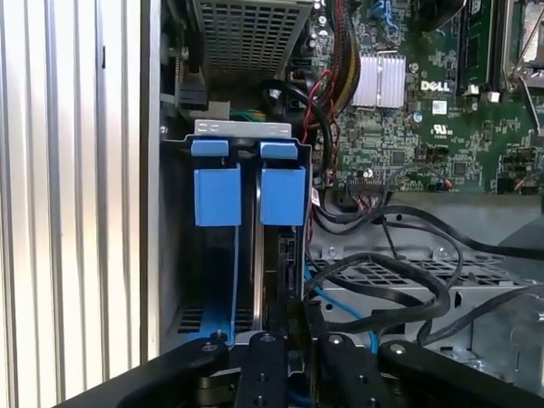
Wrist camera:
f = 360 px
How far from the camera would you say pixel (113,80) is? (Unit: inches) Roughly 11.9 inches.
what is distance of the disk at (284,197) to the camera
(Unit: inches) Roughly 6.6 inches.
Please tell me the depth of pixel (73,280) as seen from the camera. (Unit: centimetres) Roughly 30.4 centimetres.
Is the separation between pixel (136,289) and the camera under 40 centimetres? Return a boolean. True
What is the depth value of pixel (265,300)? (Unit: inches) Roughly 7.0 inches.
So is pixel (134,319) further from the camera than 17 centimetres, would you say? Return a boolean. True
